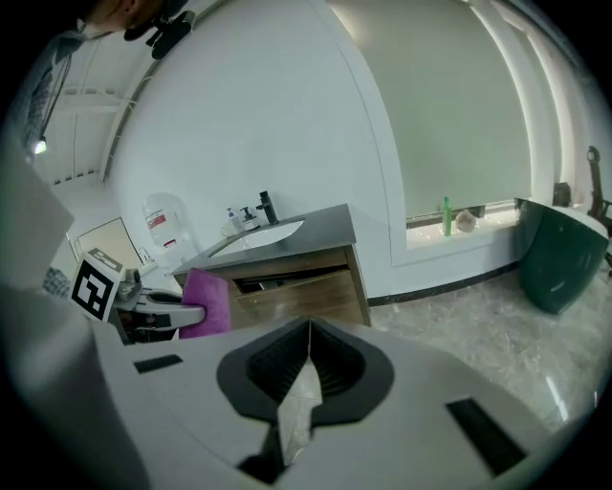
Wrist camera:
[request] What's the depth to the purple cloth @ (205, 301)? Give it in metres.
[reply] ~0.196 m
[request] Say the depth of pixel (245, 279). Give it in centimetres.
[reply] ~46.4 cm
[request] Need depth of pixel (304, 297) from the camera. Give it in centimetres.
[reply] ~39.6 cm
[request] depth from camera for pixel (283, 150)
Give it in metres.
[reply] ~0.682 m
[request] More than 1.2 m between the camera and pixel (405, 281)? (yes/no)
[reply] no
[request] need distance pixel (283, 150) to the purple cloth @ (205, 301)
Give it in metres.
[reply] ~0.768 m
